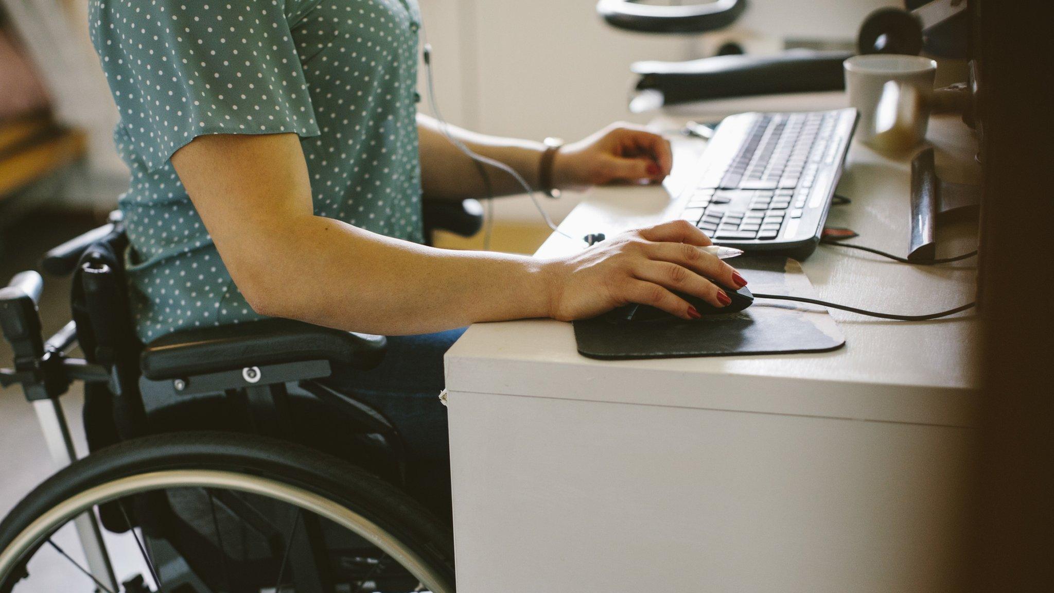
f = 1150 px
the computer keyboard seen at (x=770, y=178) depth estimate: 149 cm
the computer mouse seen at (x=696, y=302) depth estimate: 117 cm
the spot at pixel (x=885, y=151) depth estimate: 173 cm
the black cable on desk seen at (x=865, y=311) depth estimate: 117 cm
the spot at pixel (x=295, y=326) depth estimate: 126 cm
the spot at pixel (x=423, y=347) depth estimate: 147 cm
